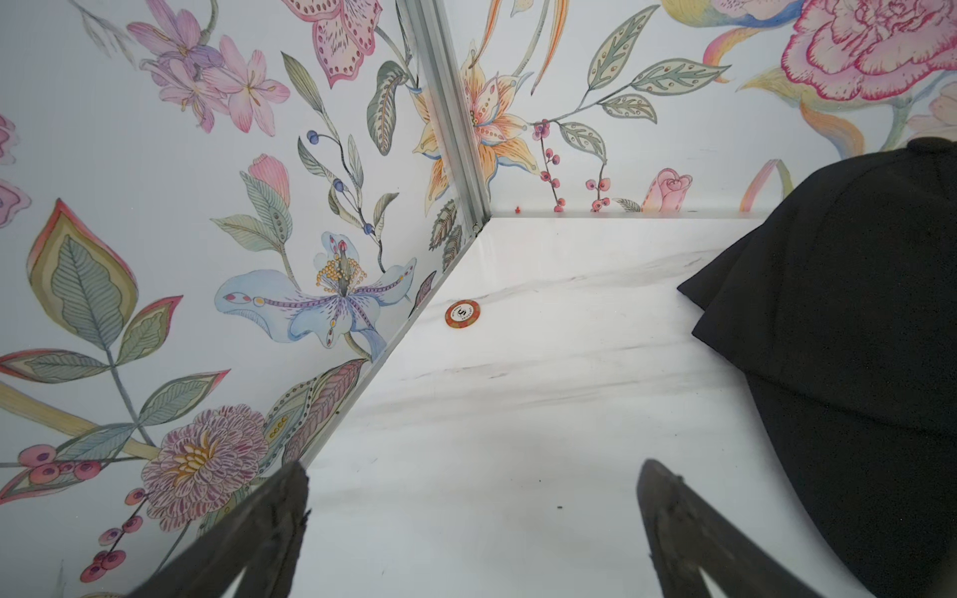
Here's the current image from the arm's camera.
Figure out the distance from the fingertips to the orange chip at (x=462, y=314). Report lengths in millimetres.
I estimate 270 mm.
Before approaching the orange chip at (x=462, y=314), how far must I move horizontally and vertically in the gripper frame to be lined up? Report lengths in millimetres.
It's 12 mm to the left and 98 mm down.
